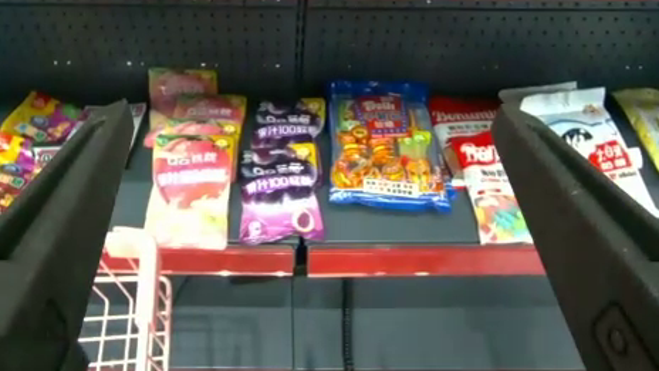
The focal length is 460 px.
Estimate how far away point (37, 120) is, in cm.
71.3
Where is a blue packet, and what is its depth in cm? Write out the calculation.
Location: (387, 169)
Edges: (333, 146), (436, 146)
Apparent span = 436 - 333 = 103 px
Physical span ~ 15.3 cm
Depth = focal length * physical span / apparent span = 460 * 15.3 / 103 = 68.3 cm
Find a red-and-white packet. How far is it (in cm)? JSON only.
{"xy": [462, 117], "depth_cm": 73.2}
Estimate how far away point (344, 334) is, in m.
0.895
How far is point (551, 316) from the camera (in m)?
0.951
